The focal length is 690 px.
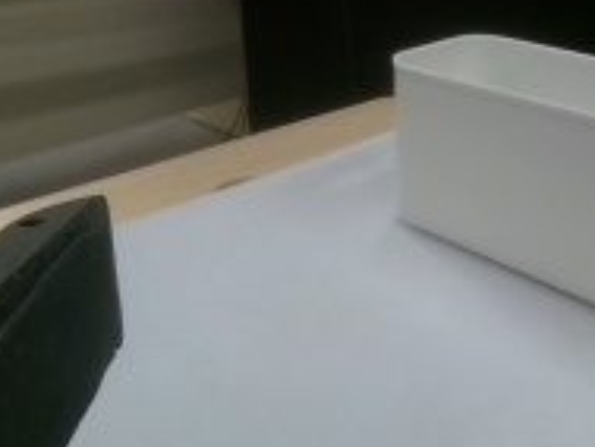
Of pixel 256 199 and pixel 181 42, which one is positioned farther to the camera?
pixel 181 42

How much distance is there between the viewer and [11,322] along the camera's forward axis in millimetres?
73

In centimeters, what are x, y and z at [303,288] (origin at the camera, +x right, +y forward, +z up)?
(0.4, 33.2, -3.1)

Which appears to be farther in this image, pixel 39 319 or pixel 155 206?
pixel 155 206

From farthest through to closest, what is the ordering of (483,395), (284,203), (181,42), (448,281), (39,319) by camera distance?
(181,42), (284,203), (448,281), (483,395), (39,319)

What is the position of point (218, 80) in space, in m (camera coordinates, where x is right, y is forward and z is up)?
(-0.200, 1.769, 0.372)

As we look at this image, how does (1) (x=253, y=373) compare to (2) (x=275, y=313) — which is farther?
(2) (x=275, y=313)

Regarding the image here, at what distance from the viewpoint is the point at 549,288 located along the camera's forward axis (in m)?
0.331

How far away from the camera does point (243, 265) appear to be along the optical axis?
1.142 feet

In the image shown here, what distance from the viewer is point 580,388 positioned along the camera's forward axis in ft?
0.887

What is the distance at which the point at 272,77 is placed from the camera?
4.587 ft

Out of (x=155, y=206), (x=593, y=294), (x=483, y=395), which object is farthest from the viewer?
(x=155, y=206)

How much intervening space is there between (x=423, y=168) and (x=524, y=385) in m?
0.127

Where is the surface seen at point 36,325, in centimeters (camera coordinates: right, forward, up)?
(-2.8, 7.7, -1.1)

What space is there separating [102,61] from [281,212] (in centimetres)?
126.9

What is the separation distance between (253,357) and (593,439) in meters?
0.135

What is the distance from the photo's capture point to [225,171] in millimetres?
491

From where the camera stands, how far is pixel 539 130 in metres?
0.294

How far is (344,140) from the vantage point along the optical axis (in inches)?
21.54

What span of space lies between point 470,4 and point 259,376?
3.321 ft

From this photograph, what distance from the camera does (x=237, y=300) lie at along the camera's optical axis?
0.323 meters

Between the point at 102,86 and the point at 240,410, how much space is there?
141.9 cm

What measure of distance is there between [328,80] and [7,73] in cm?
65.3
